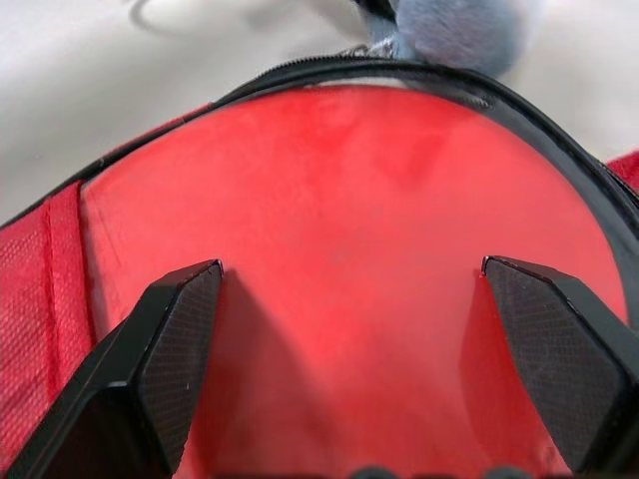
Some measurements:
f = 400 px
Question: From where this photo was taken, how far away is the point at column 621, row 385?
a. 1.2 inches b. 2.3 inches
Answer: b.

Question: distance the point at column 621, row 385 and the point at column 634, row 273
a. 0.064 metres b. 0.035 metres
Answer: a.

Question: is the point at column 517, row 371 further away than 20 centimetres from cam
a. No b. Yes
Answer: a.

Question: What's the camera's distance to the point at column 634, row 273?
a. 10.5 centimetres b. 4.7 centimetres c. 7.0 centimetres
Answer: a.

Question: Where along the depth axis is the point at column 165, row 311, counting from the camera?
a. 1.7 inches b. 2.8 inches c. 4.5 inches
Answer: b.

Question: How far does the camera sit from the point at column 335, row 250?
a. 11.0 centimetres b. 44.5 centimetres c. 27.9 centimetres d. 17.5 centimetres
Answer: a.

